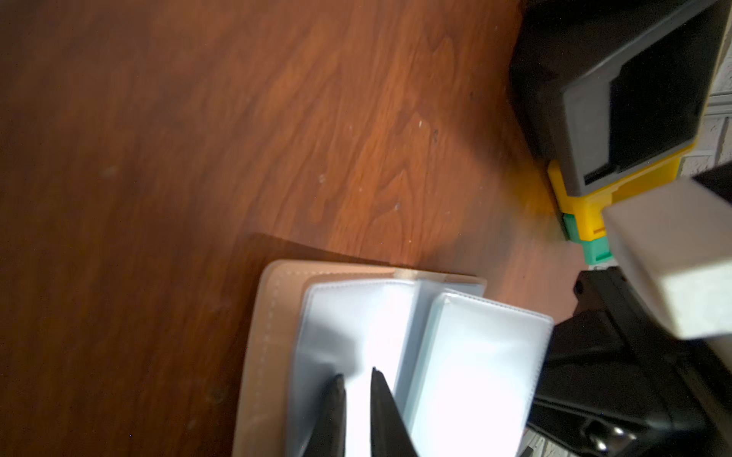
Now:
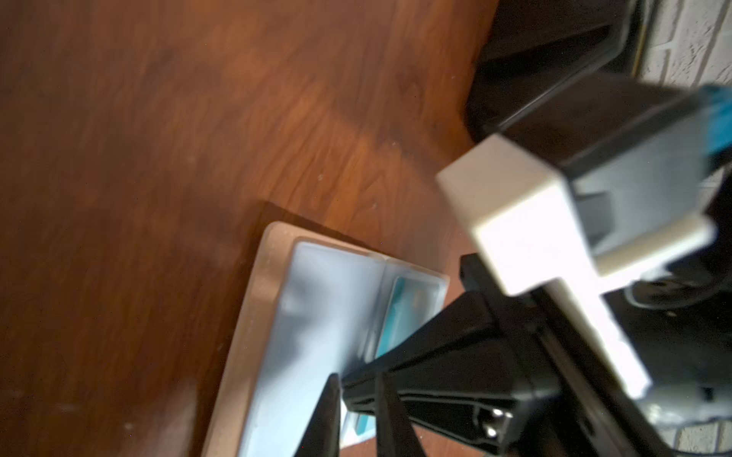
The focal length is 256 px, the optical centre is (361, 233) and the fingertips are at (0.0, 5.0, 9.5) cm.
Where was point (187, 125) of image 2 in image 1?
[96, 115]
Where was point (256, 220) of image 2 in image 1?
[230, 249]
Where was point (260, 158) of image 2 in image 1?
[232, 159]
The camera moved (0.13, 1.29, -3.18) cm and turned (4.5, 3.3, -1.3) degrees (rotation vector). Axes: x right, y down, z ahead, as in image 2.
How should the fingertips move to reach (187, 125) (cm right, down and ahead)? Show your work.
In image 1: (96, 115)
Lens distortion: small
With the camera's turn undone = (96, 115) rotated by (-4.5, -3.3, 1.3) degrees = (76, 126)
Disparity in x = 76 - 187 = -111 px
Pixels from centre = 76 - 361 = -285 px
Depth = (focal length * move right - pixels from centre * move ahead) / disparity = (256 * 0.13 - (-285) * (-3.18)) / (-111) = (33.28 - 906.3) / (-111) = -873.02 / (-111) = 7.9 cm
Right of the camera ~ -5.4 cm
Down from the camera ~ -3.1 cm
Offset = (right, down, depth) - fingertips = (-5.4, -3.1, 7.9) - (0.0, 5.0, 9.5) = (-5.4, -8.1, -1.6) cm
Between the fingers? no
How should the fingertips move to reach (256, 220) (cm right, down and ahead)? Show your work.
In image 1: (230, 249)
Lens distortion: small
With the camera's turn undone = (230, 249) rotated by (-4.5, -3.3, 1.3) degrees = (209, 267)
Disparity in x = 209 - 256 = -47 px
Pixels from centre = 209 - 361 = -152 px
Depth = (focal length * move right - pixels from centre * move ahead) / disparity = (256 * 0.13 - (-152) * (-3.18)) / (-47) = (33.28 - 483.36) / (-47) = -450.08 / (-47) = 9.6 cm
Right of the camera = (x - centre x) * depth / focal length = (256 - 361) * 9.6 / 256 = -3.9 cm
Down from the camera = (y - centre y) * depth / focal length = (220 - 233) * 9.6 / 256 = -0.5 cm
Offset = (right, down, depth) - fingertips = (-3.9, -0.5, 9.6) - (0.0, 5.0, 9.5) = (-3.9, -5.5, 0.1) cm
Between the fingers? no
